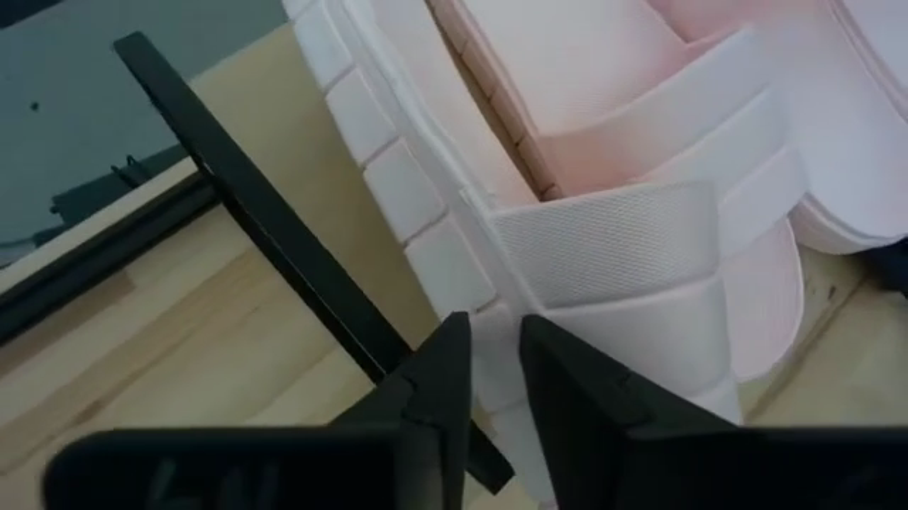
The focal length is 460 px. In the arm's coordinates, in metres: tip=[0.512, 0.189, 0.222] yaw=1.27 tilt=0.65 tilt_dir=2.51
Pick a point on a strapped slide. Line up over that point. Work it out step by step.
Strapped slide: pixel (598, 261)
Going straight down, the gripper lands at: (499, 339)
Error right in the picture ≈ 0.016 m
Error up in the picture ≈ 0.015 m
Picture right, in the arm's axes = (cos(yaw), sin(yaw)) = (cos(1.27), sin(1.27)) = (0.296, 0.955)
Picture up, in the arm's axes = (-sin(yaw), cos(yaw)) = (-0.955, 0.296)
Move = error right × picture right + error up × picture up = 0.016 × (0.296, 0.955) + 0.015 × (-0.955, 0.296) = (-0.010, 0.020) m
Target = tip + move = (0.512, 0.189) + (-0.010, 0.020) = (0.502, 0.209) m
Length of the move = √((-0.010)² + 0.020²) = 0.022 m
Lined up to begin with (within 0.02 m)? 0.022 ≥ 0.02, so no
